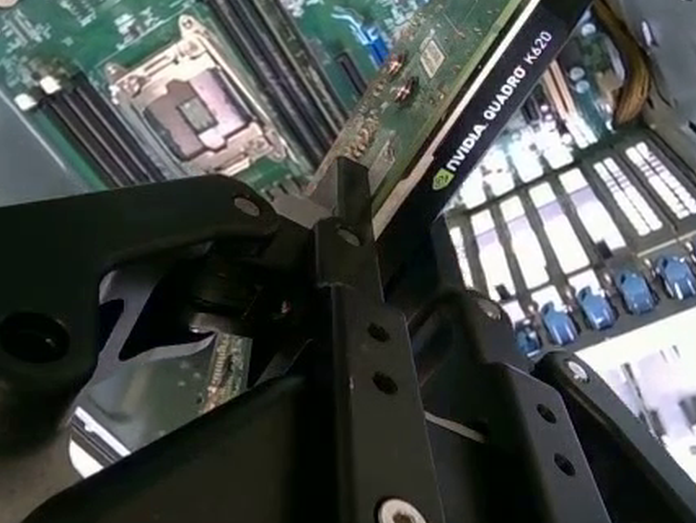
Distance from camera: which is greater, point 524,329 or point 219,282? Answer in a sentence.
=> Point 524,329 is deeper.
Estimate depth: point 105,494. Measure in m. A rough figure will do. Tell me briefly.
=> Looks like 0.06 metres.
camera distance: point 380,123 less than point 238,331?
=> No.
What is the depth value of point 406,251, in m? A rough figure will do. Tell me briefly.
=> Roughly 0.14 metres from the viewpoint.
what's the real distance point 238,331 to point 406,251
Measure in m. A rough figure will do. Tell me briefly.
=> roughly 0.04 metres
Point 105,494 from point 380,123, distance, in m? A rough figure will do. Tell me briefly.
=> Best guess: 0.12 metres.
